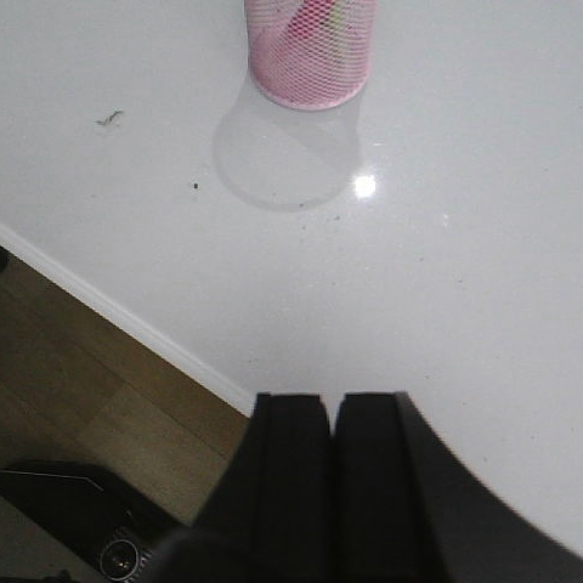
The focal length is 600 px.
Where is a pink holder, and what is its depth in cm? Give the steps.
Pixel: (309, 45)
Opposite edges: (249, 55), (368, 55)
Size in pixels = 368 − 249 = 119 px
Real size ≈ 7.4 cm
Depth = focal length × real size / size in pixels = 600 × 7.4 / 119 = 37.3 cm
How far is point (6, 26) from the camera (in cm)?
40.8
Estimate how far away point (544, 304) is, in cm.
33.9
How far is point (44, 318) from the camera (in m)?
1.136
